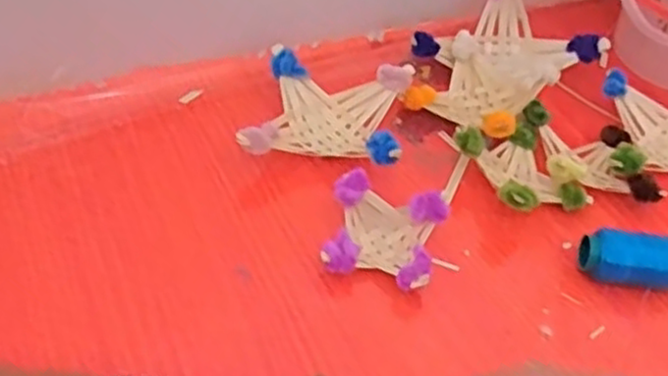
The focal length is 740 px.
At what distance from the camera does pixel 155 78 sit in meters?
0.440

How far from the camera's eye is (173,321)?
0.341 metres

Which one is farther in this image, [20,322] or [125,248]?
[125,248]

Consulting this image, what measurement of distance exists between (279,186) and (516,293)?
0.141 m

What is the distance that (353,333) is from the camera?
0.350 metres

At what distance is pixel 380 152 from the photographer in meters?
0.385

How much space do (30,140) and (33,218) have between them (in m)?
0.072

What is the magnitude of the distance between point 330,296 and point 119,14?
189 mm

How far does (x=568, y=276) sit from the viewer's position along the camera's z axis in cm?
37.9

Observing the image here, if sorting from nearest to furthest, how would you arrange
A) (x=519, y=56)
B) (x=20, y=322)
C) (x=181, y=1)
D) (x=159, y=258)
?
(x=20, y=322) → (x=159, y=258) → (x=181, y=1) → (x=519, y=56)

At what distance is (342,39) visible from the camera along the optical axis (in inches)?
19.13

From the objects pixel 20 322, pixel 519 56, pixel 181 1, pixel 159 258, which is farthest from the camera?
pixel 519 56

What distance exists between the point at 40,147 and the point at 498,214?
259 millimetres

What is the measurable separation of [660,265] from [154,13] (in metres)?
0.295

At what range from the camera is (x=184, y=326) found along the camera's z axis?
1.116ft

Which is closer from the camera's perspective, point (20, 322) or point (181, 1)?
point (20, 322)

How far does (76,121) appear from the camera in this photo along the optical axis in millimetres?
429

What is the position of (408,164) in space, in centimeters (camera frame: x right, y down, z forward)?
(4.3, -1.4, 42.6)

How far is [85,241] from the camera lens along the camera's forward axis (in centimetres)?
36.7

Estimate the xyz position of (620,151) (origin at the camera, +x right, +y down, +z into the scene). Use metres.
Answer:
(0.164, -0.021, 0.424)

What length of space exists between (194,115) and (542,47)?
0.233 meters

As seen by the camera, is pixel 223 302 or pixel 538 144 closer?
pixel 223 302

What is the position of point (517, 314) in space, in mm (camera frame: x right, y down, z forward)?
(89, 61, 358)
